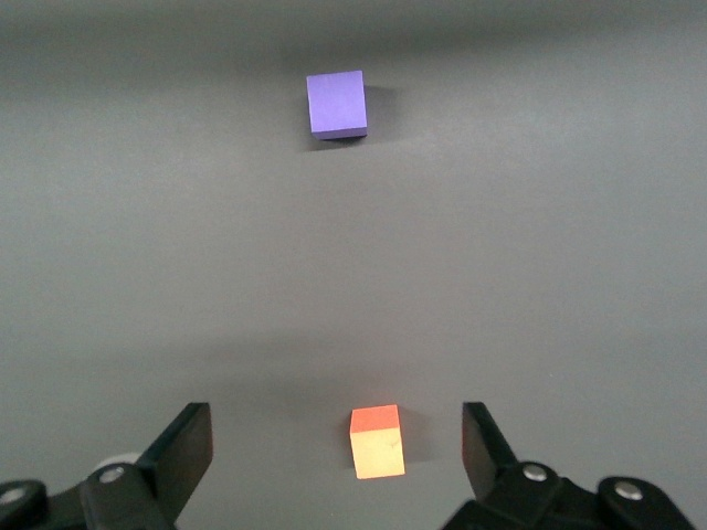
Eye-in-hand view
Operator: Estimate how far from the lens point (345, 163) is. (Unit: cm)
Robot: In this image, the depth of point (345, 163) is roughly 52.4 cm.
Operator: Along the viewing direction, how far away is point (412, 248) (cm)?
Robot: Seen from the camera, point (412, 248) lies at a depth of 53.5 cm.
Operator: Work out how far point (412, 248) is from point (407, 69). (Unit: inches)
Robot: Point (412, 248) and point (407, 69) are 8.5 in apart.
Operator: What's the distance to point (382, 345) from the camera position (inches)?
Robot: From the viewpoint of this photo, point (382, 345) is 21.9 in away.
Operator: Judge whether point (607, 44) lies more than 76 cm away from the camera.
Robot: Nope
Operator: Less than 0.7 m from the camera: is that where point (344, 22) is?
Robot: Yep
